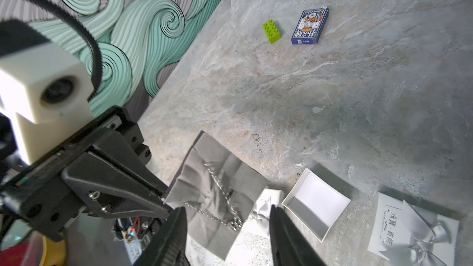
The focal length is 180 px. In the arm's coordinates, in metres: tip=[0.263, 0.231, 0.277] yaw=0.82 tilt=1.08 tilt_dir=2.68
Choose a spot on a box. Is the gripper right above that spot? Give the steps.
Box: at (313, 200)
Where the gripper would land: (302, 228)
Gap right in the picture: about 0.026 m
Gap up in the picture: about 0.038 m
Picture right, in the arm's axes = (cos(yaw), sin(yaw)) = (cos(0.82), sin(0.82)) = (0.682, 0.731)
Picture up, in the arm's axes = (-sin(yaw), cos(yaw)) = (-0.731, 0.682)
Move = gap right * picture right + gap up * picture up = 0.026 * (0.682, 0.731) + 0.038 * (-0.731, 0.682) = (-0.010, 0.045) m
Goal = tip + move = (0.263, 0.231) + (-0.010, 0.045) = (0.253, 0.276) m
Length of the move = sqrt((-0.010)^2 + 0.045^2) = 0.046 m
Lined up (within 0.02 m)? 0.046 >= 0.02, so no
